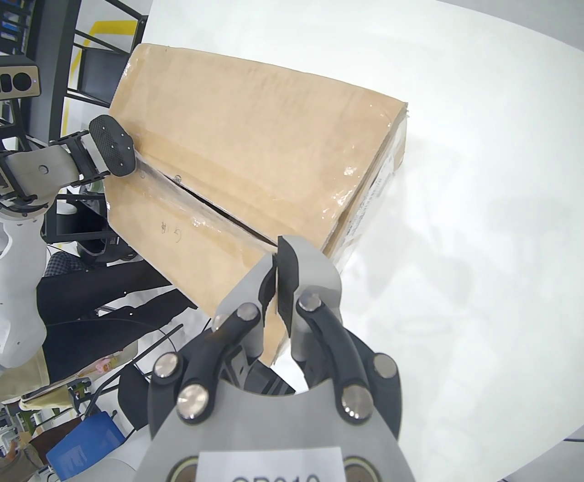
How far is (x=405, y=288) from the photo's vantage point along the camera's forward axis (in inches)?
11.39

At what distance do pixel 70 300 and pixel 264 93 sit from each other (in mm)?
913

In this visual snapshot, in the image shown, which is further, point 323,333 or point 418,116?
point 418,116

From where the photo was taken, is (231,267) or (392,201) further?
(392,201)

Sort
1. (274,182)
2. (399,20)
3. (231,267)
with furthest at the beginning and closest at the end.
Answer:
(399,20) → (231,267) → (274,182)

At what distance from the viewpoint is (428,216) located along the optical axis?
266 millimetres

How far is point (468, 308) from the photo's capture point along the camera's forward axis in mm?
257

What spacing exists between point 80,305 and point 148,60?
2.729 ft

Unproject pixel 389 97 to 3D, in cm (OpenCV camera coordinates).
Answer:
(6.8, -9.1, 13.6)

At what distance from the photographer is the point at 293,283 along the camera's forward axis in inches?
3.59

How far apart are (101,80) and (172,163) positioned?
2.05m

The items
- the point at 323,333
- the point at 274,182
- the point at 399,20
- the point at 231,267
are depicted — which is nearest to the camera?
the point at 323,333

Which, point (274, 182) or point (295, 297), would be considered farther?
point (274, 182)

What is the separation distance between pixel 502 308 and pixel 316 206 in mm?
272

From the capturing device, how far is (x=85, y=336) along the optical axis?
66.8cm

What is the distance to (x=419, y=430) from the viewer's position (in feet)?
0.99

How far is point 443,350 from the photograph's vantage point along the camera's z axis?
0.28 meters

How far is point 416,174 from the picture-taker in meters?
0.27

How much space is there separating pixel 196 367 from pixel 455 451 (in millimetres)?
437

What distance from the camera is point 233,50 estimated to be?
367 mm

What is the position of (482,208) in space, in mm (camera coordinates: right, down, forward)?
(228, -35, 238)

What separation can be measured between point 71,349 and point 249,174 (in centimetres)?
85.7

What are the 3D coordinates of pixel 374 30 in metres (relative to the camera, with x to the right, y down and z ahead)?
(0.118, -0.275, 0.266)
